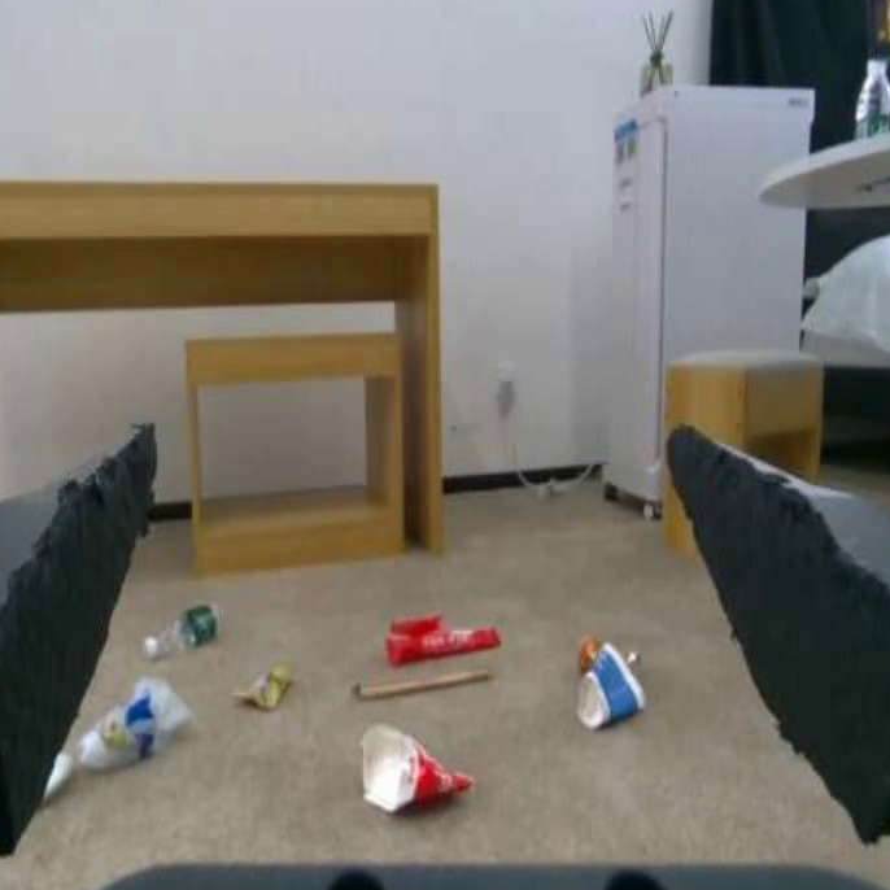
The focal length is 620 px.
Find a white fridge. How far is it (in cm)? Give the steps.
Position in the image: (707, 261)
Endpoints: (611, 299), (801, 305)
Size in the image = sqrt((801 - 611)**2 + (305 - 299)**2) = 190 px
Real size ~ 61.3 cm
Depth = focal length * real size / size in the image = 620 * 61.3 / 190 = 200.0 cm
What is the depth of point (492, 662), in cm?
120.5
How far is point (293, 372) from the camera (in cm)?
169.7
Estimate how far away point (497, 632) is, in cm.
132.3
